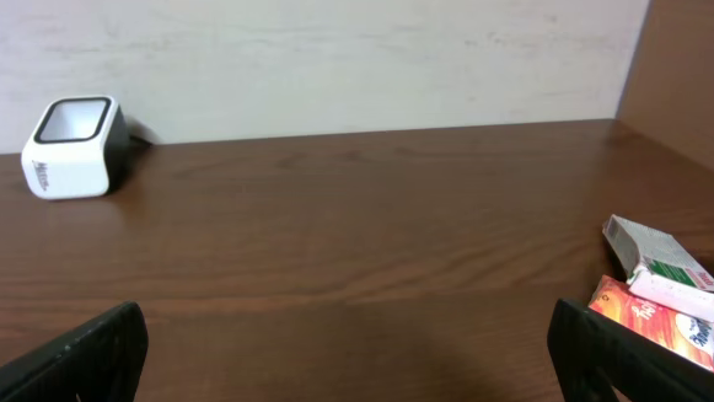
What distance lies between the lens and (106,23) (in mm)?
494

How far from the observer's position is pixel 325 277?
0.35m

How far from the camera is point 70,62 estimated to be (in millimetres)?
510

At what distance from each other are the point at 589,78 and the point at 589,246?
36.8 centimetres

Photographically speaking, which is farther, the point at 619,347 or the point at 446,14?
the point at 446,14

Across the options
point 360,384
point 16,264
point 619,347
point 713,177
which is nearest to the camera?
point 619,347

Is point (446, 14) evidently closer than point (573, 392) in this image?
No

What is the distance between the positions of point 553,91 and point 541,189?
0.794ft

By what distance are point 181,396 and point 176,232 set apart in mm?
191

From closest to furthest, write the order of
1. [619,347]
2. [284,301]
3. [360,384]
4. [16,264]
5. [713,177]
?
[619,347] < [360,384] < [284,301] < [16,264] < [713,177]

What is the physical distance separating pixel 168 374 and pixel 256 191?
0.25m

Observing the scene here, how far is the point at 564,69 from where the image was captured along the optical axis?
620mm

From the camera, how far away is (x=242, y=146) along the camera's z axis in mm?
589

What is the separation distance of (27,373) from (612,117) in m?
0.80

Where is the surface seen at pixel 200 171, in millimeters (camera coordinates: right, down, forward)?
(-208, -39, 521)

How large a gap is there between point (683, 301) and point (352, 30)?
1.526ft

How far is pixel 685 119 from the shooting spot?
0.55 metres

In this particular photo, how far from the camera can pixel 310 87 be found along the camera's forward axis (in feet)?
1.90

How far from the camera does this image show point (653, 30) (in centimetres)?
58.1

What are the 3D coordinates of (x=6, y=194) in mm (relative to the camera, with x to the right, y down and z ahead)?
(-429, -7, 468)

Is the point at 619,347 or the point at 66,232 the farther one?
the point at 66,232

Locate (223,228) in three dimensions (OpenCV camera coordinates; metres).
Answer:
(-0.141, 0.028, 0.416)

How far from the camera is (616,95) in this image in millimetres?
655
